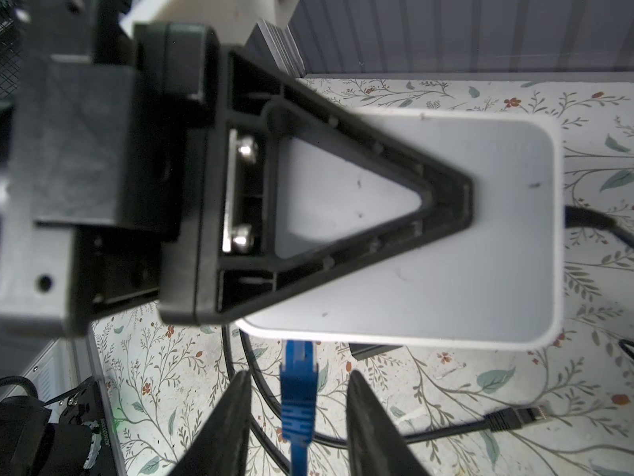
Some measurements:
### Less than 3 cm between the lens and the spot at pixel <285, 77>?
No

### Less than 10 cm between the lens and the spot at pixel <368, 458>?
Yes

### Less than 40 cm between the lens and the spot at pixel <491, 380>?
Yes

### Less than 7 cm between the lens and the spot at pixel <533, 323>?
No

### Less than 6 cm between the lens and the spot at pixel <369, 116>?
No

